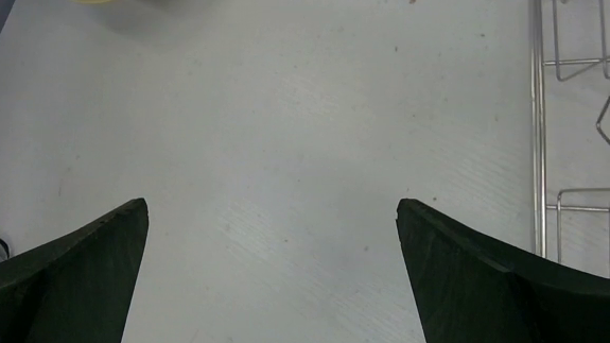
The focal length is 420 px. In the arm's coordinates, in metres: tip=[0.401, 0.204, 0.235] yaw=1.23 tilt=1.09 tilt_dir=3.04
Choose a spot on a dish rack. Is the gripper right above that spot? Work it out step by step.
Dish rack: pixel (541, 100)
Going straight down, the gripper lands at: (385, 219)
Offset right in the image ≈ 0.129 m
Offset up in the image ≈ 0.090 m
Image right, in the arm's axes = (cos(yaw), sin(yaw)) = (cos(1.23), sin(1.23)) = (0.334, 0.942)
Image up, in the arm's axes = (-sin(yaw), cos(yaw)) = (-0.942, 0.334)
Move = offset right × image right + offset up × image up = 0.129 × (0.334, 0.942) + 0.090 × (-0.942, 0.334) = (-0.042, 0.152) m
Goal = tip + move = (0.401, 0.204) + (-0.042, 0.152) = (0.359, 0.356) m
Length of the move = √((-0.042)² + 0.152²) = 0.158 m
Lined up (within 0.02 m)? 0.158 ≥ 0.02, so no
